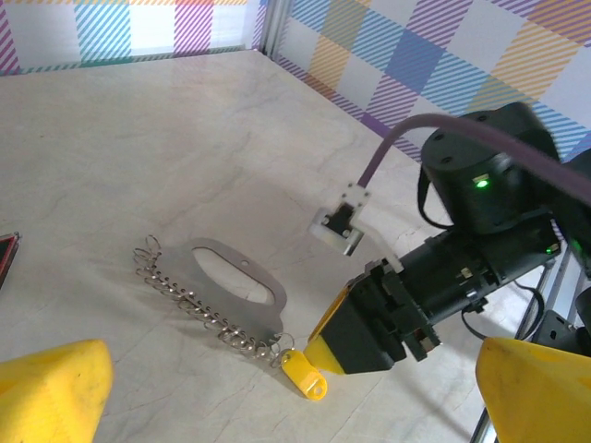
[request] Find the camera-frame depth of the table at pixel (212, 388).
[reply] approx. 29.5 cm
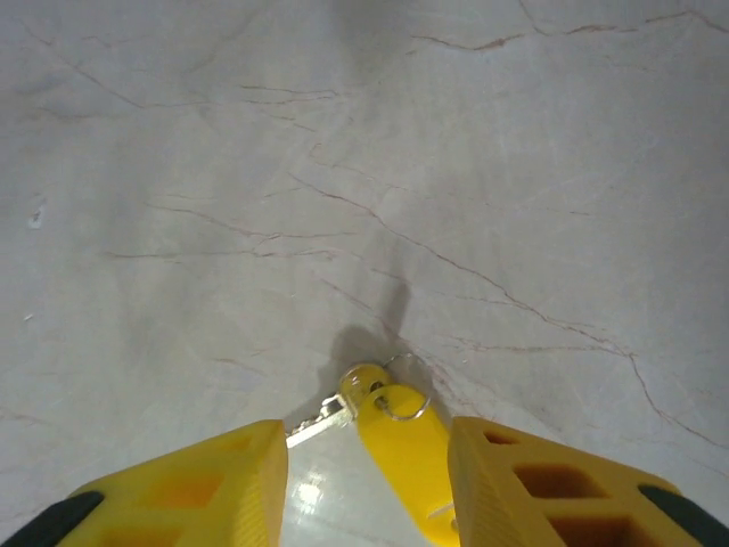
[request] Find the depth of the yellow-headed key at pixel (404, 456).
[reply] approx. 11.9 cm
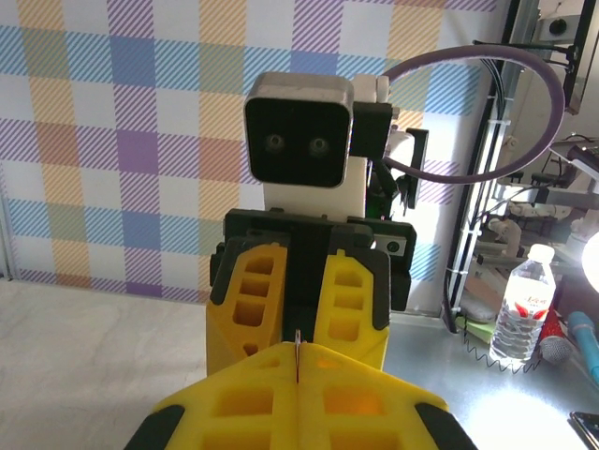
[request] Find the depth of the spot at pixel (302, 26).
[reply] approx. 66.1 cm
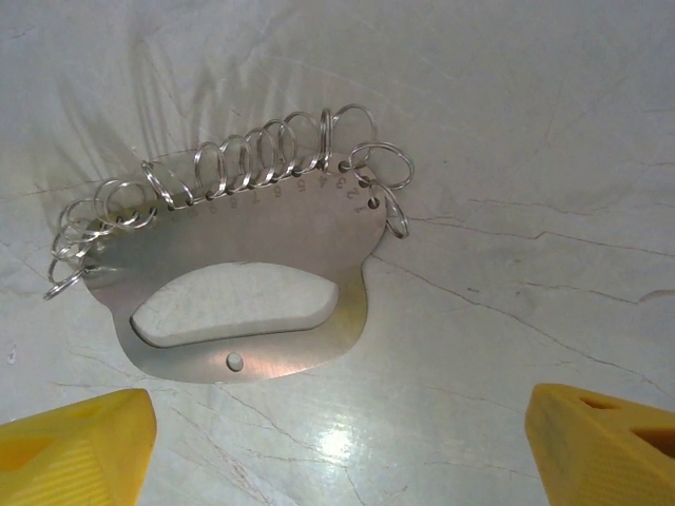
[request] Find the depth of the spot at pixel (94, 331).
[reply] approx. 20.1 cm
